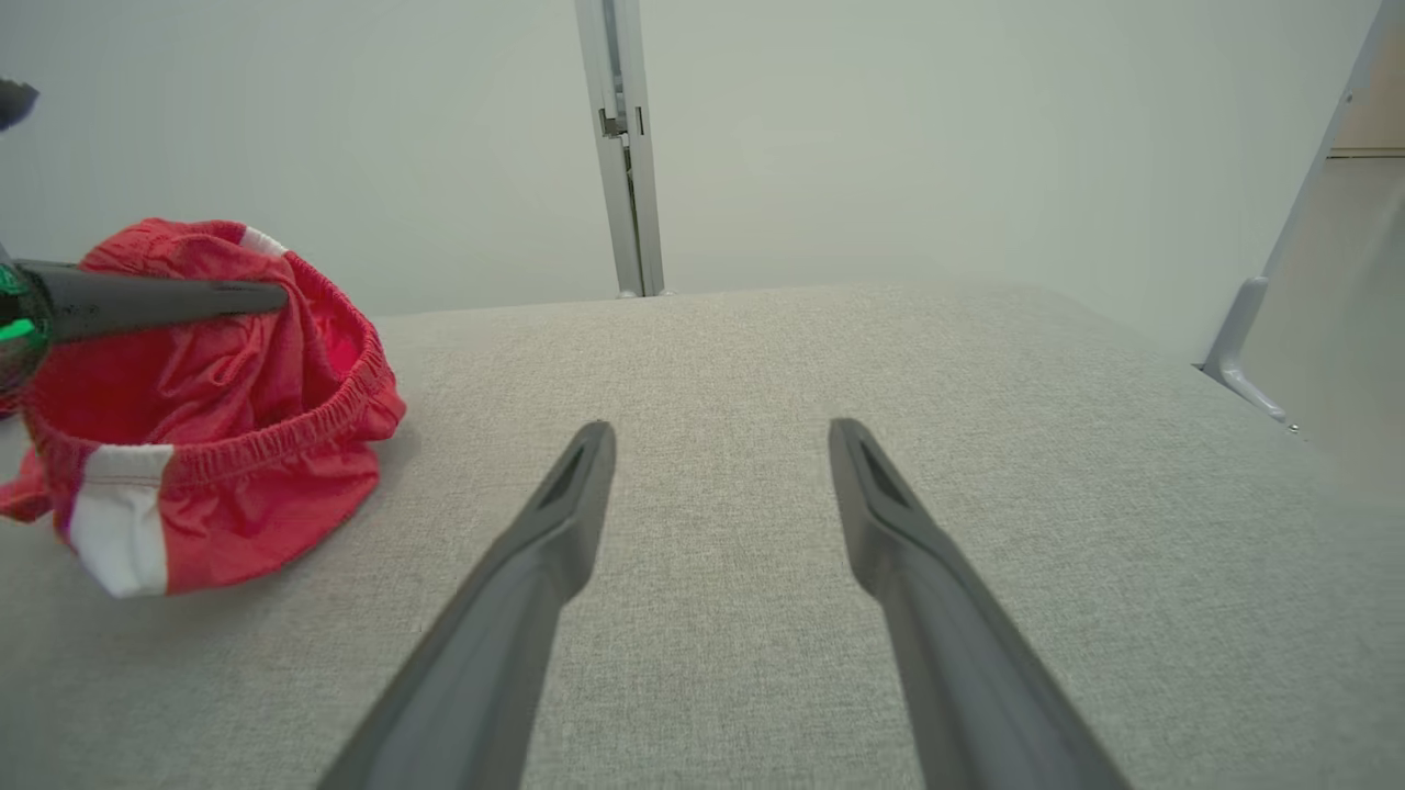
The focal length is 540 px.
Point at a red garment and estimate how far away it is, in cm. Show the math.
Pixel: (206, 420)
Endpoints: (132, 594), (283, 248)
Size in pixels = √((283 - 132)² + (594 - 248)²) = 378 px
Physical size ≈ 16.0 cm
Depth = focal length × physical size / size in pixels = 540 × 16.0 / 378 = 22.9 cm
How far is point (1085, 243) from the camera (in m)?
0.82
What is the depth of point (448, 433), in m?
0.32
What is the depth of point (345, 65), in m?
0.69
